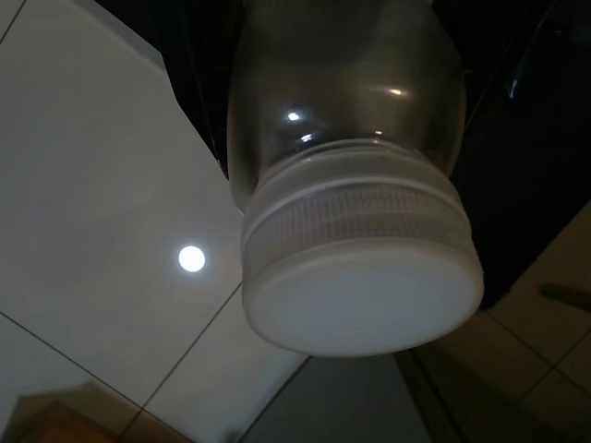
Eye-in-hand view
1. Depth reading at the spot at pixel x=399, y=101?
In camera coordinates, the spot at pixel x=399, y=101 has a depth of 67 millimetres.
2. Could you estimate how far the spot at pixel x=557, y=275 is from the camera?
The spot at pixel x=557, y=275 has a depth from the camera of 927 millimetres.
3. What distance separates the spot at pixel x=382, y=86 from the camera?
The range from the camera to the spot at pixel x=382, y=86 is 67 millimetres.
